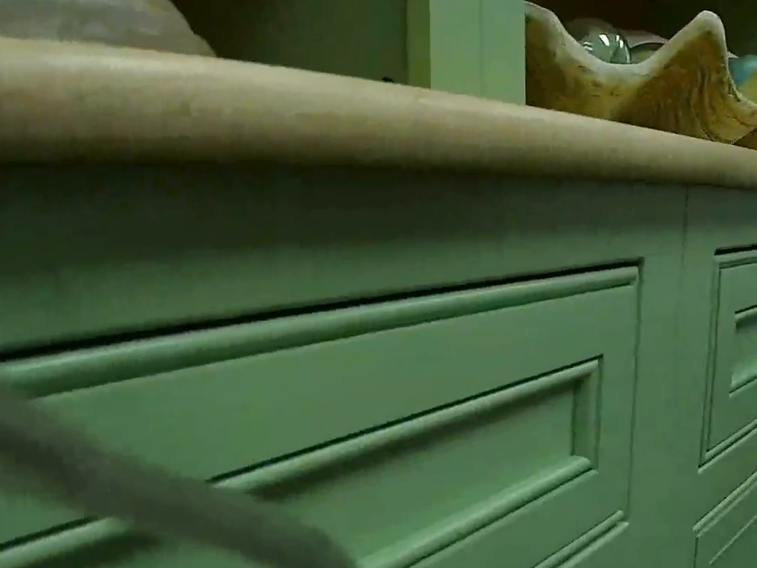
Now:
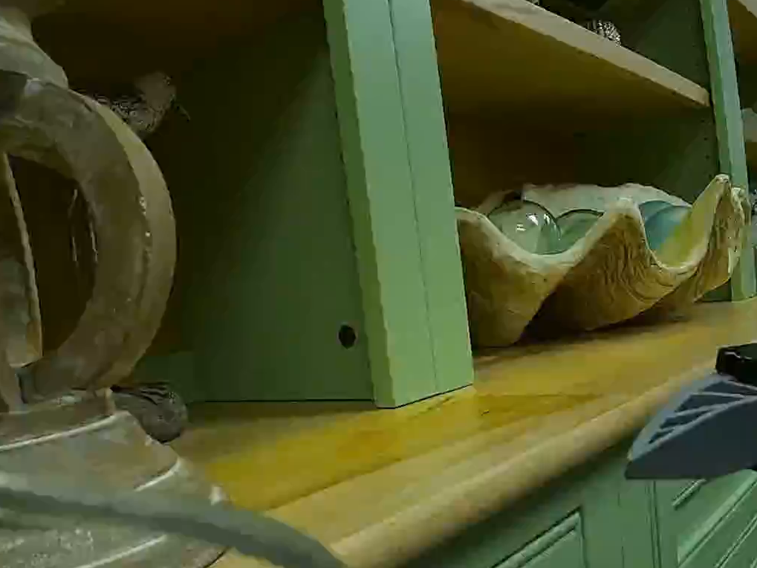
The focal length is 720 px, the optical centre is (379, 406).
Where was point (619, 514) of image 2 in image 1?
[679, 291]
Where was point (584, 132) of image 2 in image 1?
out of view
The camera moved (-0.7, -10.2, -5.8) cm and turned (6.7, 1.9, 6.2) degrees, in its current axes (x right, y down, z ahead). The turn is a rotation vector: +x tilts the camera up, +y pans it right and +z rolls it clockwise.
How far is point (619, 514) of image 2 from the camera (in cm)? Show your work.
In image 1: (679, 291)
Lens distortion: small
With the camera's turn undone = (679, 291) rotated by (-6.7, -1.9, -6.2) degrees = (638, 347)
Shift in y = 347 - 514 = -167 px
Pixels from centre = 347 - 406 = -59 px
Depth = (focal length * move down - pixels from centre * move ahead) / shift = (720 * (-10.2) - (-59) * (-5.8)) / (-167) = (-7344 - 342.2) / (-167) = -7686.2 / (-167) = 46.0 cm
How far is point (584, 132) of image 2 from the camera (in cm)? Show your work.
In image 1: out of view, so can't triangulate
Estimated depth ≈ 125.9 cm
